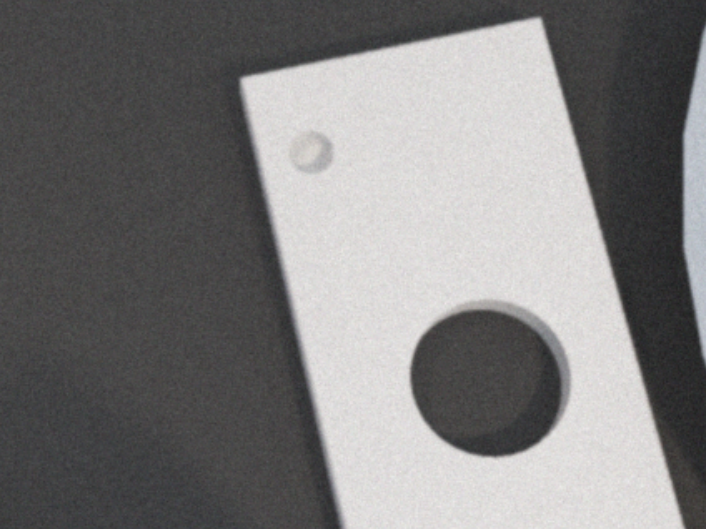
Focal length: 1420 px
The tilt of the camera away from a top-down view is 16°.
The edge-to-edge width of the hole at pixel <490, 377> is 3.2cm.
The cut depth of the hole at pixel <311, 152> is 0.4cm.
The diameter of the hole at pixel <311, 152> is 0.9cm.
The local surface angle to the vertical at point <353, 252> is 90°.
